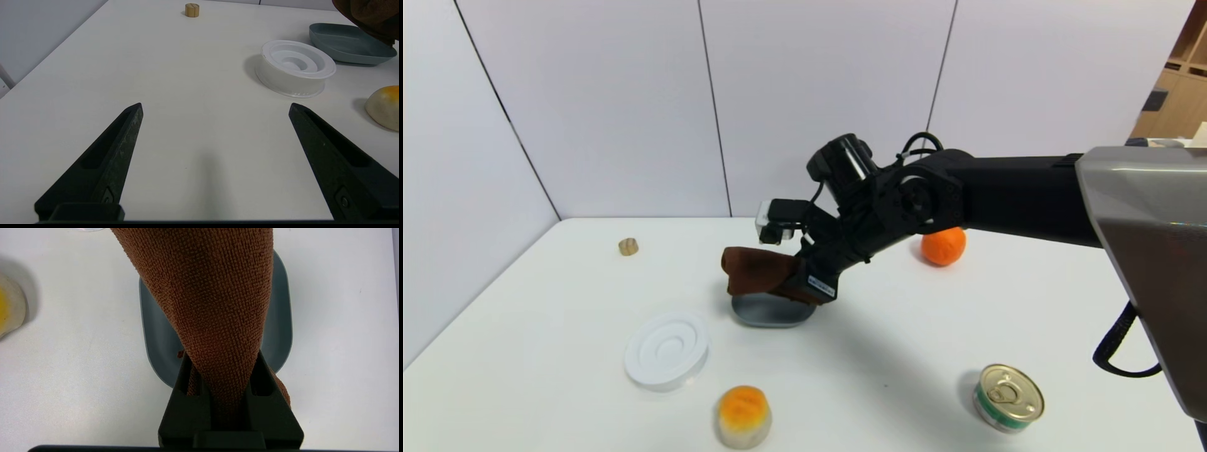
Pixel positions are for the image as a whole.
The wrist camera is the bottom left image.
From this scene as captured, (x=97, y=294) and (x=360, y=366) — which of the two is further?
(x=360, y=366)

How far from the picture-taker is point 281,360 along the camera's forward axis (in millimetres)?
193

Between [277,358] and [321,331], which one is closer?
[277,358]

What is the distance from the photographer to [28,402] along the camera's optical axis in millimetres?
162

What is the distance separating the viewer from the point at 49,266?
0.541 ft

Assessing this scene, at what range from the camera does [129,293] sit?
0.594ft

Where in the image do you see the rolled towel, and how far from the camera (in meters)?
(215, 305), 0.065 meters

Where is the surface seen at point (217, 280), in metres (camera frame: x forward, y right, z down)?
(0.062, 0.005, -0.019)

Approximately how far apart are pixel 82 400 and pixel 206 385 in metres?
0.144

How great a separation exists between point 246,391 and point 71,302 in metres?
0.165

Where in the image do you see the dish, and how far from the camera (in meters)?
[280,321], 0.199 meters

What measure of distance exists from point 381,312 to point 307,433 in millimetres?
185

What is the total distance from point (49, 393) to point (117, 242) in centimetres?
14.1

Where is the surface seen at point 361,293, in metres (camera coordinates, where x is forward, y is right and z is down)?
(0.251, 0.201, -0.060)

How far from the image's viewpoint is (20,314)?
0.154 m

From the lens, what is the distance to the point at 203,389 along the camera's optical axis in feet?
0.254

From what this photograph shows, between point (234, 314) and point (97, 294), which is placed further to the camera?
point (97, 294)

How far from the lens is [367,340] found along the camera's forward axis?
254 millimetres

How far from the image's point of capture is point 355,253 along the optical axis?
0.247 m
